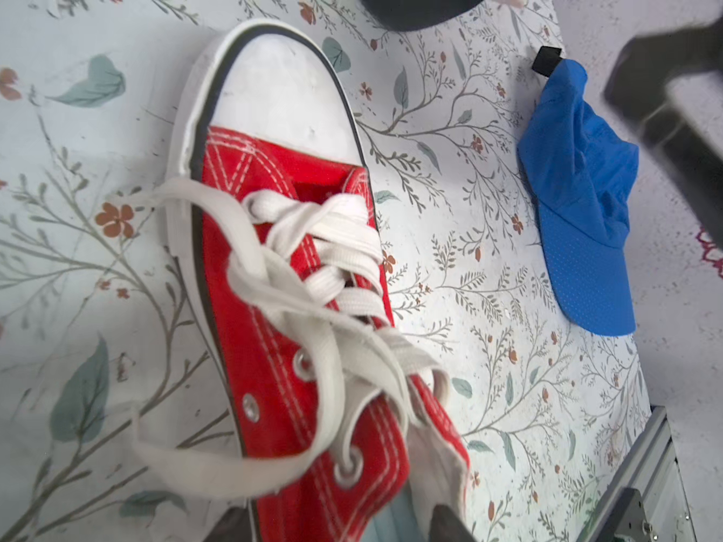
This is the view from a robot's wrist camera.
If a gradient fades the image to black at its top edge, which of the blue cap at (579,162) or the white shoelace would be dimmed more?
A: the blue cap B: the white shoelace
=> A: the blue cap
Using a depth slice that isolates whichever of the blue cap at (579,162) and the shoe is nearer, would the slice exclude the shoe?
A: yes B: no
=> B: no
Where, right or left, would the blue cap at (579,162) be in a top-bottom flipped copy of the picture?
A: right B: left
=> A: right
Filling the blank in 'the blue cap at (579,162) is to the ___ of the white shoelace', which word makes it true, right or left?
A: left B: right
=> B: right
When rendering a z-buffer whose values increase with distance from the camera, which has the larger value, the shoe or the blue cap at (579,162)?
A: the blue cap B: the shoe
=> A: the blue cap
